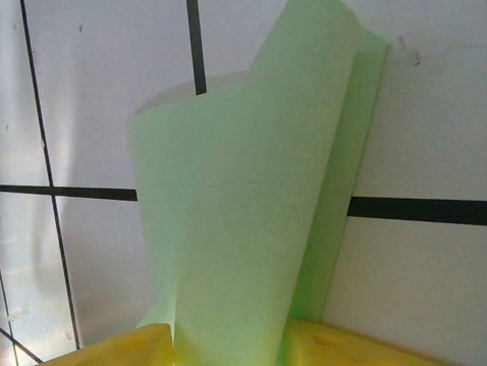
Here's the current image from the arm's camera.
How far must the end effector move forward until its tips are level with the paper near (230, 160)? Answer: 0.012 m
